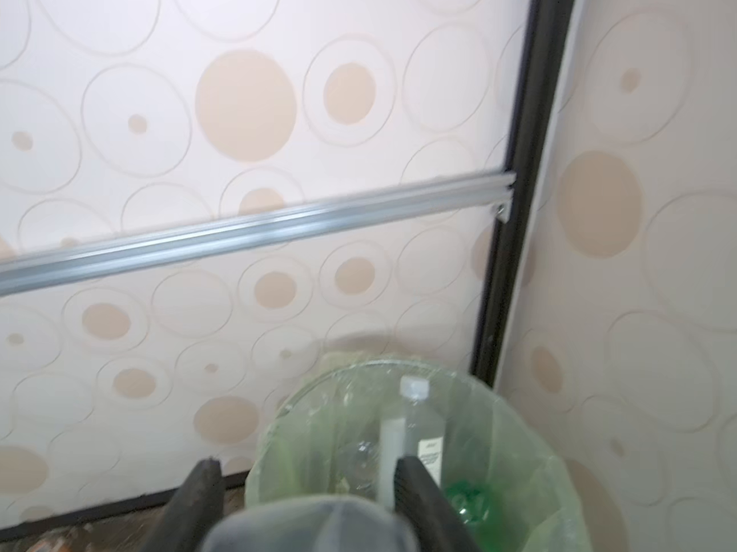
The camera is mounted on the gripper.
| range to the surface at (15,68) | 30 cm. |
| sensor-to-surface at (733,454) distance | 36 cm. |
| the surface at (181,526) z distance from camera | 7 cm. |
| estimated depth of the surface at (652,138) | 37 cm. |
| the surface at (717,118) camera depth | 32 cm. |
